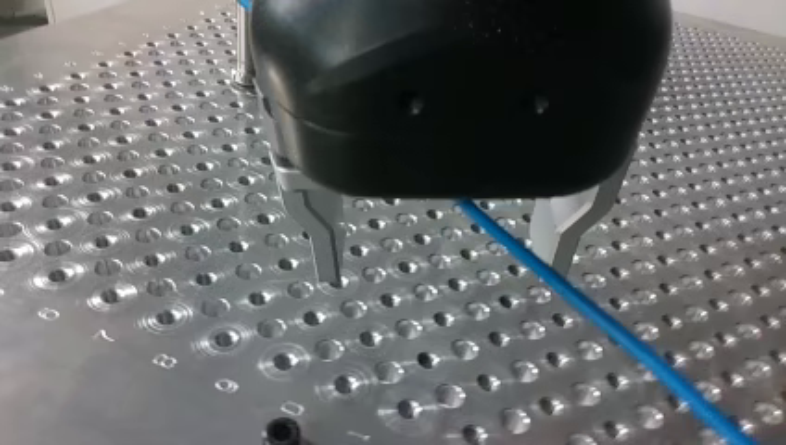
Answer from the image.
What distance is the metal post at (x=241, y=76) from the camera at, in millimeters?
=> 312
